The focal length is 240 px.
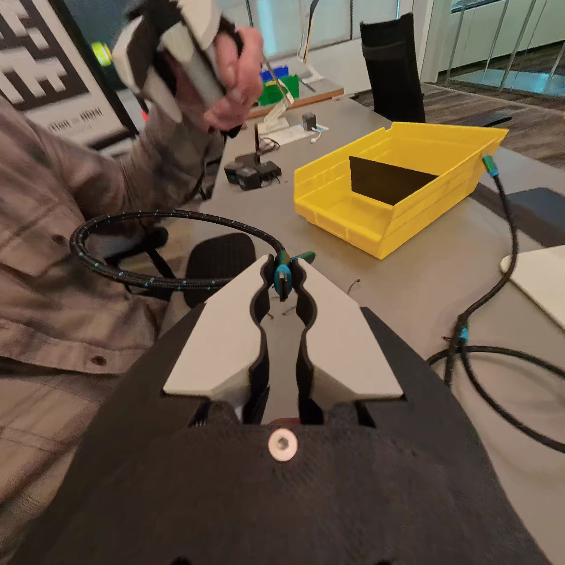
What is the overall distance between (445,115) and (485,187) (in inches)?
131.73

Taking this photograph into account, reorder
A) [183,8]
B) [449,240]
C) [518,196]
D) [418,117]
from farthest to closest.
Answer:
[418,117]
[518,196]
[449,240]
[183,8]

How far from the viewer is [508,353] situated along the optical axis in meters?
0.239

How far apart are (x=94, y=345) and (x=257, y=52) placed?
323 mm

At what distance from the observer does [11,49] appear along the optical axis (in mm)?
396

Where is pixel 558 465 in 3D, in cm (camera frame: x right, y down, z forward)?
(22.0, 14.6, 18.9)

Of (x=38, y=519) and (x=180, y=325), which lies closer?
(x=180, y=325)

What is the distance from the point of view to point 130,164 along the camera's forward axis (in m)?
0.367

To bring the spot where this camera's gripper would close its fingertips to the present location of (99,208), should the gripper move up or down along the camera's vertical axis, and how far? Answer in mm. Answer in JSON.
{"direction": "up", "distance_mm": 98}

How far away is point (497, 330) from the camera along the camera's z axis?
0.270 meters

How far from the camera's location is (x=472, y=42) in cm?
365.3

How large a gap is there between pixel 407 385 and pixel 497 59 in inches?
244.60

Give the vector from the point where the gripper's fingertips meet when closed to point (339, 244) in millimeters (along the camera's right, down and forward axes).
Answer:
(103, -54, 275)

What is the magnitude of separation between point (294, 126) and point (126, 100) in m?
3.822

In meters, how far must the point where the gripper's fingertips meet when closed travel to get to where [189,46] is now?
0.223

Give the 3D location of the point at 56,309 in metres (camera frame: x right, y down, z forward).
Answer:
(-0.223, 0.026, 0.234)

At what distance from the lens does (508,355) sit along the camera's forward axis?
9.49 inches

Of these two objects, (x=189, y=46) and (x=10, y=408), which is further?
(x=189, y=46)

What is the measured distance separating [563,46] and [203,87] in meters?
4.834

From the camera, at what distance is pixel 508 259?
0.329 metres

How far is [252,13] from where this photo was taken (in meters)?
3.551

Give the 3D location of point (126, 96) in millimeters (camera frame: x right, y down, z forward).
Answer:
(-2311, -2741, 3502)

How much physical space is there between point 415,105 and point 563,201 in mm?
823

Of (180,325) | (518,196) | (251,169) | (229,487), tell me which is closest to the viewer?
(229,487)

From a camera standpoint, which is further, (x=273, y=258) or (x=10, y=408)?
(x=10, y=408)

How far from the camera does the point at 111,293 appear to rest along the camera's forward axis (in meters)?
0.310

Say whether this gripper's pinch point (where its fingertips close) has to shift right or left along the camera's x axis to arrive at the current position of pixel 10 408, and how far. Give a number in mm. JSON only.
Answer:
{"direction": "left", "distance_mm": 201}
